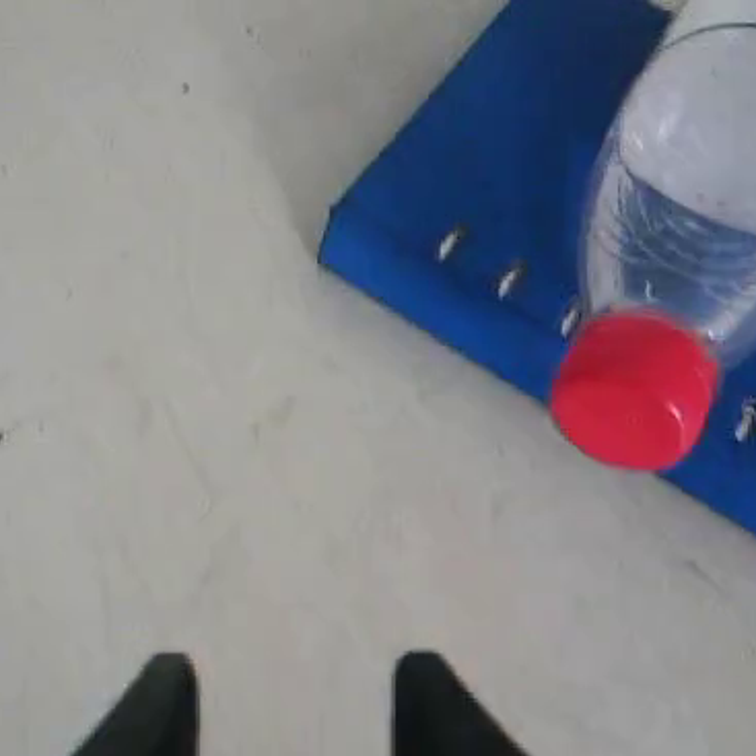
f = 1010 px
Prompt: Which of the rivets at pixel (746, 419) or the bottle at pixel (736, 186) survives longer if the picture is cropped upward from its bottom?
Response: The bottle.

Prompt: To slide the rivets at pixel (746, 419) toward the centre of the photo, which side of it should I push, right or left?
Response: Right.

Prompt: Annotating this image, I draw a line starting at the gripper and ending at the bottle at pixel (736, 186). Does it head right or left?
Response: Right.

